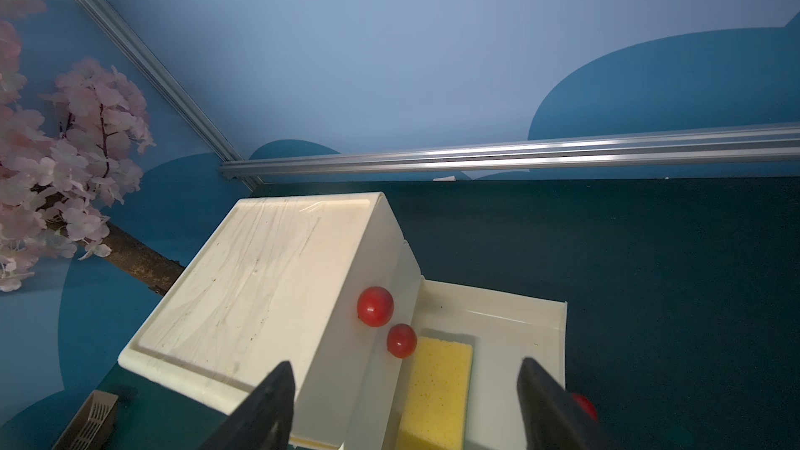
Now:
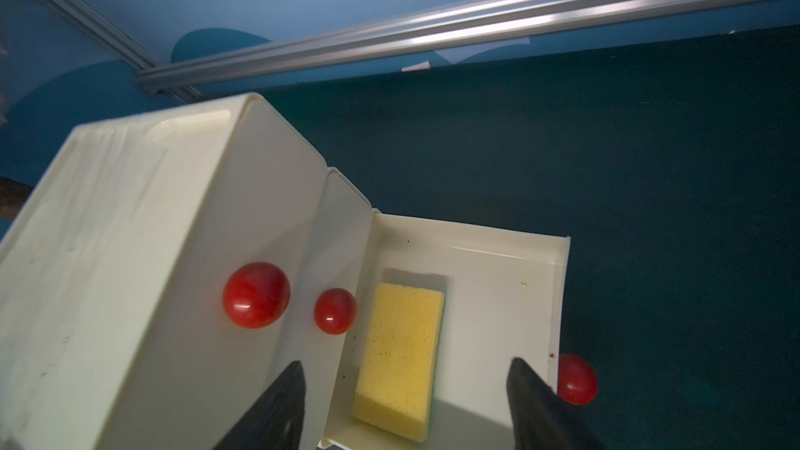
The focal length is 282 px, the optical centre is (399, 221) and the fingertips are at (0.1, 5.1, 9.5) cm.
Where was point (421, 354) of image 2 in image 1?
[456, 396]
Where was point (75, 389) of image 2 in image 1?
[278, 347]
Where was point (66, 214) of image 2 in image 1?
[243, 251]
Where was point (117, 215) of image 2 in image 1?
[289, 253]
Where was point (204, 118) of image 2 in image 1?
[347, 202]
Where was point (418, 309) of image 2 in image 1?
[452, 358]
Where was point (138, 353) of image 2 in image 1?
[325, 324]
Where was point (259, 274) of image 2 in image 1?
[379, 293]
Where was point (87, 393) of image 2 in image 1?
[290, 347]
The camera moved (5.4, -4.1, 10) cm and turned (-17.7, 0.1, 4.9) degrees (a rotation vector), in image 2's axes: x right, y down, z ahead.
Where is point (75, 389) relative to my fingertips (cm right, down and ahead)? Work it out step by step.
Same point in image 1: (278, 347)
Lens distortion: small
Without the rotation = (278, 347) rotated by (17.7, -0.1, -4.9) degrees = (295, 261)
Disparity in x = 295 − 75 = 220 px
Pixels from centre = 295 − 399 = -104 px
Depth = (focal length × move right − pixels from centre × move ahead) / disparity = (282 × 5.4 − (-104) × 10) / 220 = (1522.8 − (-1040)) / 220 = 2562.8 / 220 = 11.6 cm
Right of the camera ≈ -13.3 cm
Down from the camera ≈ 6.5 cm
Offset = (right, down, depth) − fingertips = (-13.3, 6.5, 11.6) − (0.1, 5.1, 9.5) = (-13.4, 1.4, 2.1) cm
Is that point where the fingertips would close? no
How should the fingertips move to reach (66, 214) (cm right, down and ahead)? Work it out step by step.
Same point in image 1: (243, 251)
Lens distortion: small
Without the rotation = (243, 251) rotated by (17.7, -0.1, -4.9) degrees = (241, 177)
Disparity in x = 241 − 66 = 175 px
Pixels from centre = 241 − 399 = -158 px
Depth = (focal length × move right − pixels from centre × move ahead) / disparity = (282 × 5.4 − (-158) × 10) / 175 = (1522.8 − (-1580)) / 175 = 3102.8 / 175 = 17.7 cm
Right of the camera ≈ -21.0 cm
Down from the camera ≈ -0.3 cm
Offset = (right, down, depth) − fingertips = (-21.0, -0.3, 17.7) − (0.1, 5.1, 9.5) = (-21.1, -5.4, 8.2) cm
Is that point where the fingertips would close? no
